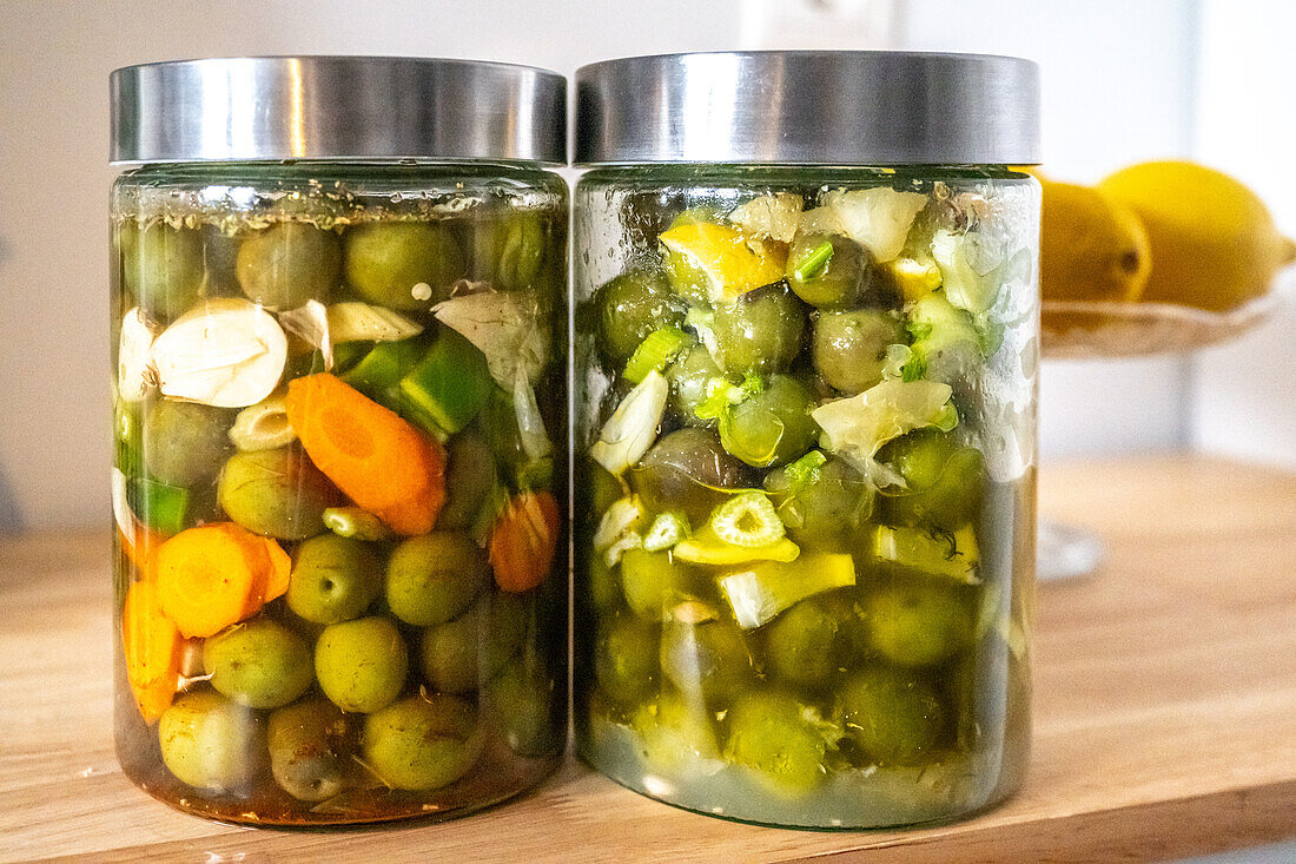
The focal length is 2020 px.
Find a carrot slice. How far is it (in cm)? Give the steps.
Pixel: (368, 452)
Opposite edges: (292, 382), (436, 514)
Apparent span = √((436 − 292)² + (514 − 382)²) = 195 px
Actual span ≈ 4.3 cm
Depth = focal length × actual span / apparent span = 2020 × 4.3 / 195 = 44.5 cm
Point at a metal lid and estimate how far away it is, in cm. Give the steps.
Pixel: (808, 110)
Opposite edges: (575, 113), (1038, 110)
Apparent span = √((1038 − 575)² + (113 − 110)²) = 463 px
Actual span ≈ 10.1 cm
Depth = focal length × actual span / apparent span = 2020 × 10.1 / 463 = 44.1 cm
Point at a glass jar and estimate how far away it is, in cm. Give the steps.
Pixel: (806, 433)
Opposite edges: (806, 53), (812, 826)
Apparent span = √((812 − 806)² + (826 − 53)²) = 773 px
Actual span ≈ 17.3 cm
Depth = focal length × actual span / apparent span = 2020 × 17.3 / 773 = 45.2 cm
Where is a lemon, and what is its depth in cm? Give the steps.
Pixel: (723, 258)
Opposite edges: (661, 244), (781, 272)
Apparent span = √((781 − 661)² + (272 − 244)²) = 123 px
Actual span ≈ 2.7 cm
Depth = focal length × actual span / apparent span = 2020 × 2.7 / 123 = 44.3 cm
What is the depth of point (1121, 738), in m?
0.528
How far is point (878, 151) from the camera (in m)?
0.439
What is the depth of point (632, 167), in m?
0.471
